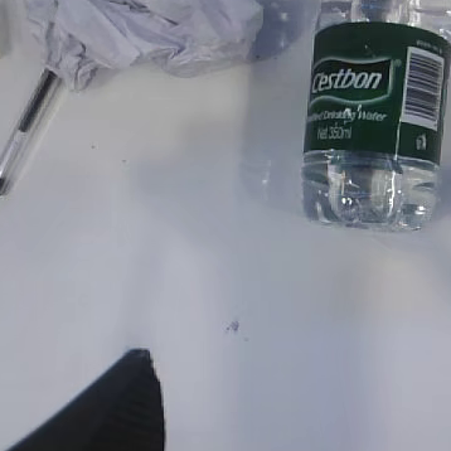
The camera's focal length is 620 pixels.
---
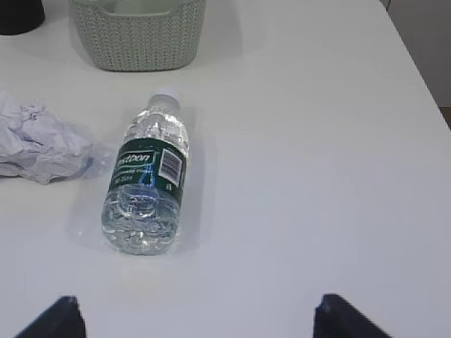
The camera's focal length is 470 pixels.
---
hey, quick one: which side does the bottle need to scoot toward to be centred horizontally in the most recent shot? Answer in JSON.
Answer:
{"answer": "right"}
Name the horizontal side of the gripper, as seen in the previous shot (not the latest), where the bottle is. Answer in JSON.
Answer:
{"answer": "right"}
